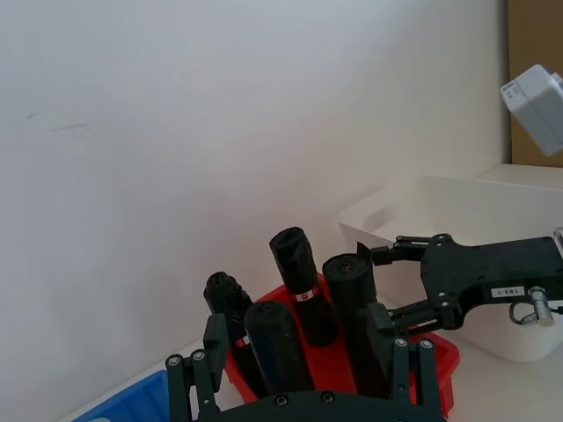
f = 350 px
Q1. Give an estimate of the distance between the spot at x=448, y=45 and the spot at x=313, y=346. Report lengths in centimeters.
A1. 63.1 cm

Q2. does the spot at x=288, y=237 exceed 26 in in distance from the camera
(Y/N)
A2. N

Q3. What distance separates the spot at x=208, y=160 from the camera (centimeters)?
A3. 50.0 cm

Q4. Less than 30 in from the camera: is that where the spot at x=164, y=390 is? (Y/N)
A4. Y

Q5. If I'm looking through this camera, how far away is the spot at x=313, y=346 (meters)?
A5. 0.449 m

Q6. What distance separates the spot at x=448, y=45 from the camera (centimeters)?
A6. 68.9 cm

